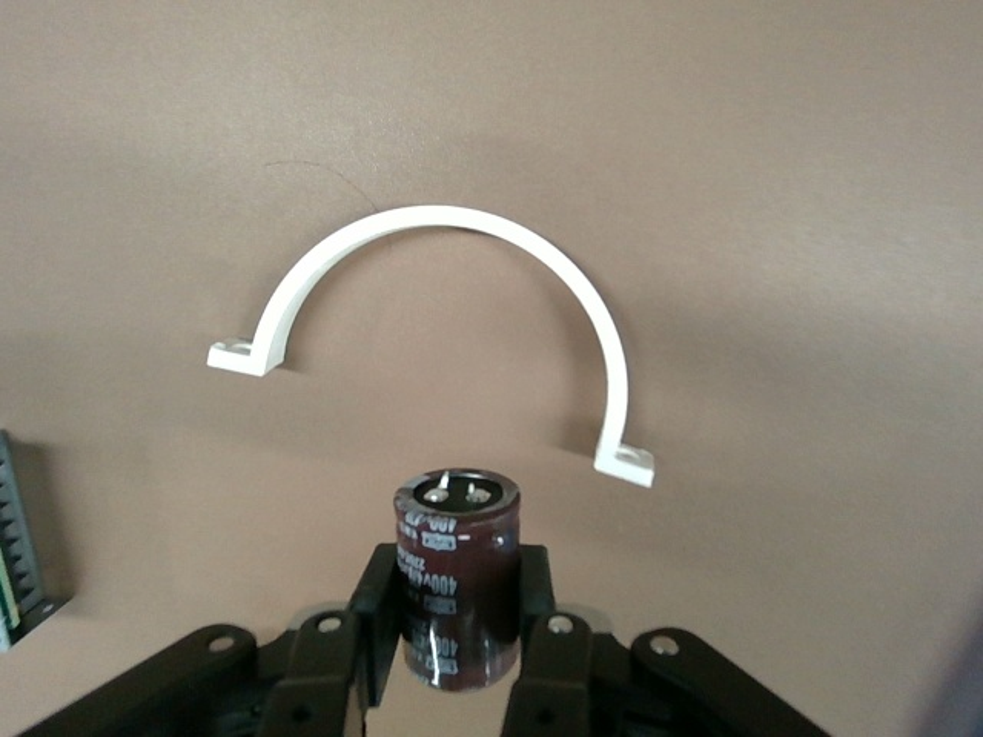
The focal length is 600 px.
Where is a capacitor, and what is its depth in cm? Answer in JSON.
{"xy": [455, 513], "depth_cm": 13.2}
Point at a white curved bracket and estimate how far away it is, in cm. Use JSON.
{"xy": [254, 356], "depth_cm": 25.0}
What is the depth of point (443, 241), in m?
0.260
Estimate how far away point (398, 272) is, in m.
0.264
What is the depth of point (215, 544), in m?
0.300
